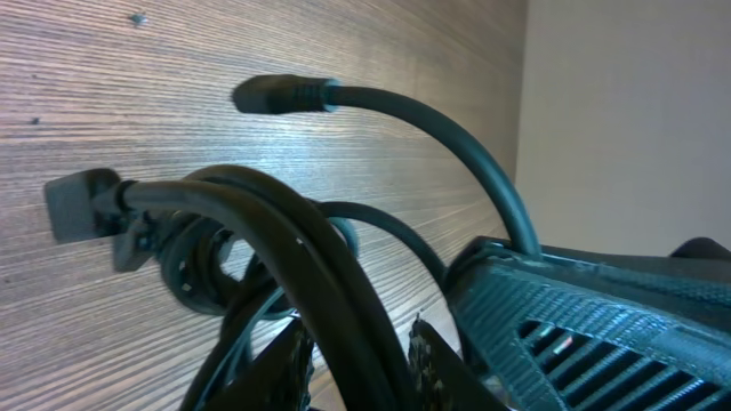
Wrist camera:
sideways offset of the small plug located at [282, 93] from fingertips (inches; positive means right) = -1.0
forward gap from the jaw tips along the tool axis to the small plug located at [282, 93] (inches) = 2.0
